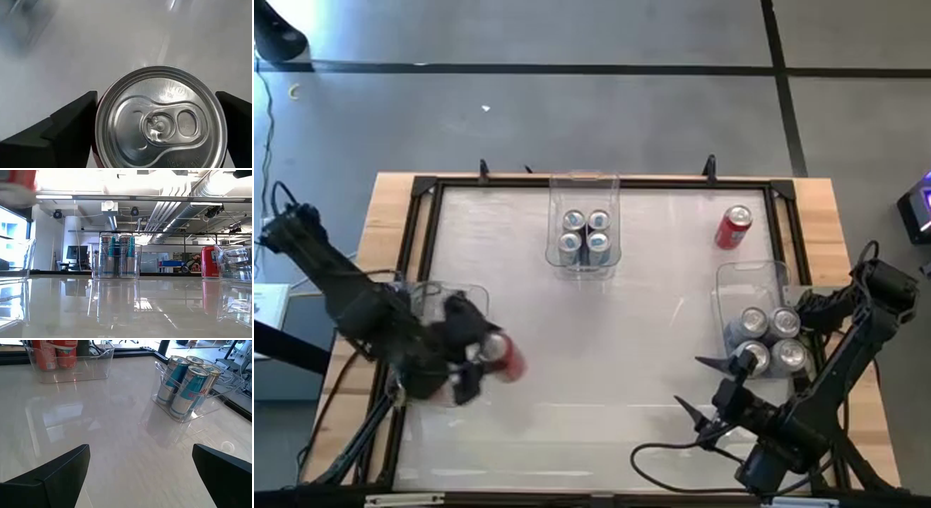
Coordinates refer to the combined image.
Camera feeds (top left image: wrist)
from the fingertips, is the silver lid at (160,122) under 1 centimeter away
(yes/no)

No

